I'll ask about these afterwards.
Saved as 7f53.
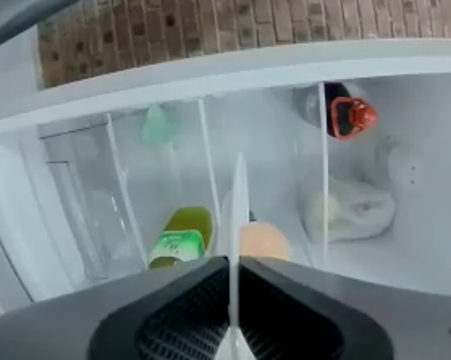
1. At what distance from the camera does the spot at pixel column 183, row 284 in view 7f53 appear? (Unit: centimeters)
9.0
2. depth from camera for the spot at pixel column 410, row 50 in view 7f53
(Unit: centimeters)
19.8
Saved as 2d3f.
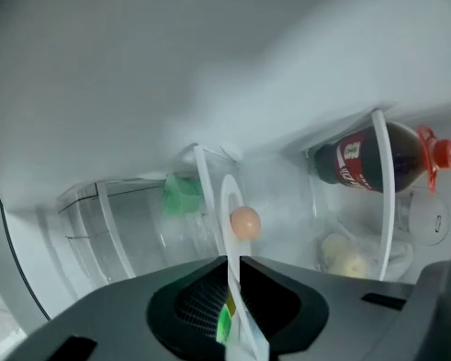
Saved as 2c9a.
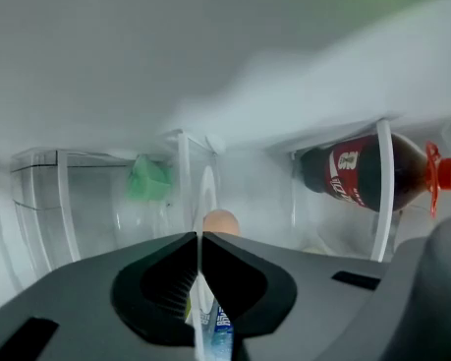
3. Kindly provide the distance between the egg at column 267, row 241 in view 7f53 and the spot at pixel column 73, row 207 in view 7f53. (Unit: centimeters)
49.6
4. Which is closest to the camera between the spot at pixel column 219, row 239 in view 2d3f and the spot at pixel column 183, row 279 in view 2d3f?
spot at pixel column 183, row 279 in view 2d3f
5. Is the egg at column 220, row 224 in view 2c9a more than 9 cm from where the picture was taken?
Yes.
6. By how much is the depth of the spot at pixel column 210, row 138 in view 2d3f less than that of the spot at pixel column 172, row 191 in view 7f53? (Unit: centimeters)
60.5
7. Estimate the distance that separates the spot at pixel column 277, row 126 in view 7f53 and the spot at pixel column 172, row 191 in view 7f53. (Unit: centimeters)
36.6
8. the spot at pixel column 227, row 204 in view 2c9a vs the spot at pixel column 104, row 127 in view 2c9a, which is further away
spot at pixel column 227, row 204 in view 2c9a
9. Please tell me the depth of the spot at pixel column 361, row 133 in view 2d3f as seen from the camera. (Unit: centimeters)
13.8
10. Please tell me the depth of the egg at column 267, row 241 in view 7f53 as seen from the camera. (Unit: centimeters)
14.2
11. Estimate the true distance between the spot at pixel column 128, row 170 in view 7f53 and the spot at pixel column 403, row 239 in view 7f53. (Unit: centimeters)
75.9
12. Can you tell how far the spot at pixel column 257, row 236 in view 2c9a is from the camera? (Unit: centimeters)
40.9
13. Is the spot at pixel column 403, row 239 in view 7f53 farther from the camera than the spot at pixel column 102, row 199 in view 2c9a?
Yes.
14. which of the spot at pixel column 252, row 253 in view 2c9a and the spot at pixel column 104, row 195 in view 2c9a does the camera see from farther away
spot at pixel column 104, row 195 in view 2c9a
